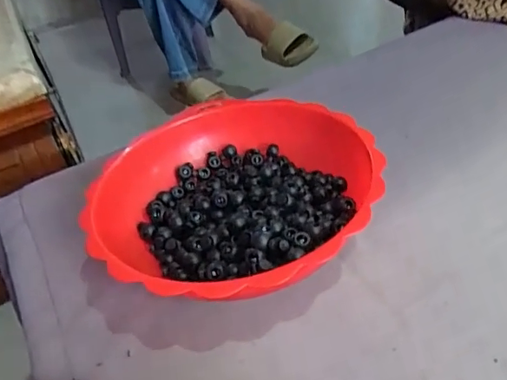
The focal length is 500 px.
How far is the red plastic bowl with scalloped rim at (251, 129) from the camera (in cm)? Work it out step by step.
Edge pixels: (86, 194), (384, 194)
Actual size ≈ 26.0 cm
Size in pixels = 384 - 86 = 298 px
Distance = focal length · actual size / size in pixels = 500 · 26.0 / 298 = 43.6 cm
